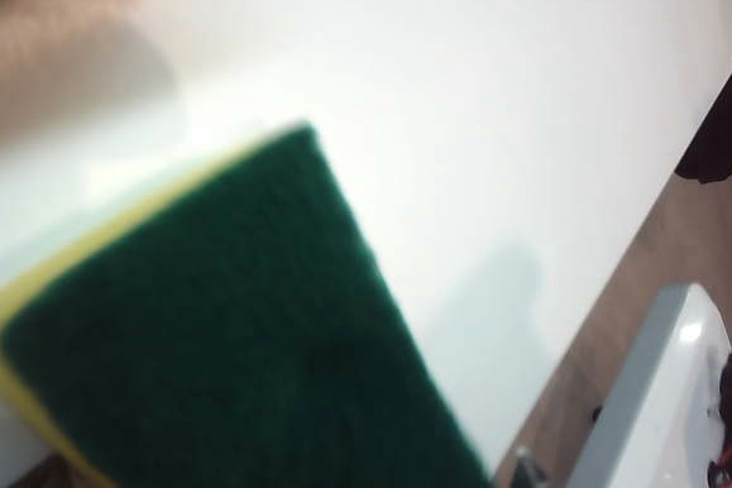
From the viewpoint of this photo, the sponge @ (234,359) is 124 mm away.
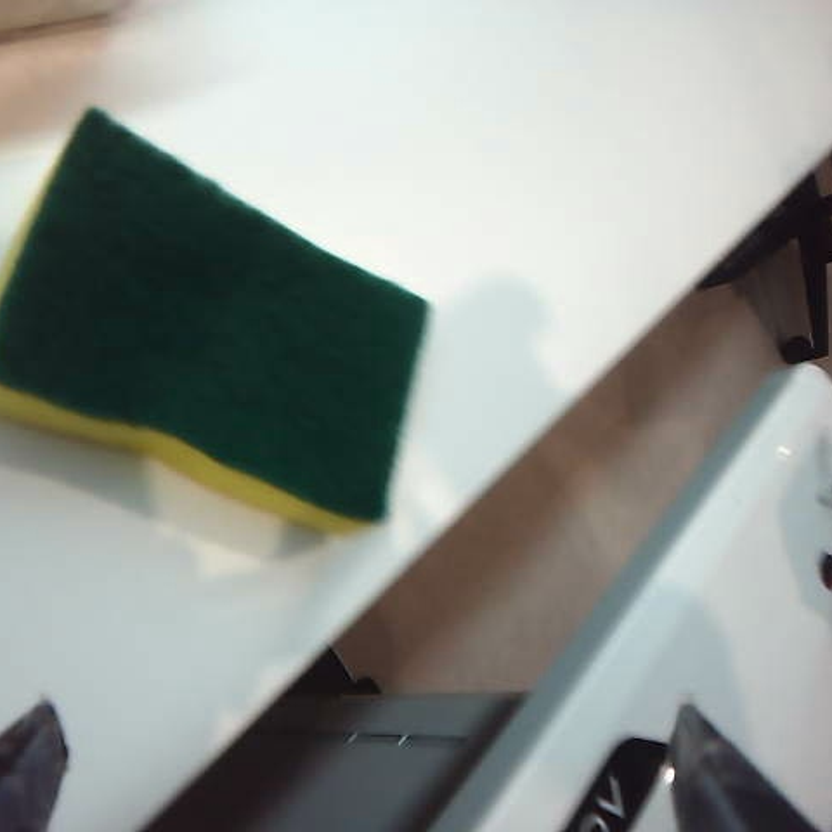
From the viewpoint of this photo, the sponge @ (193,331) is 185 mm away.
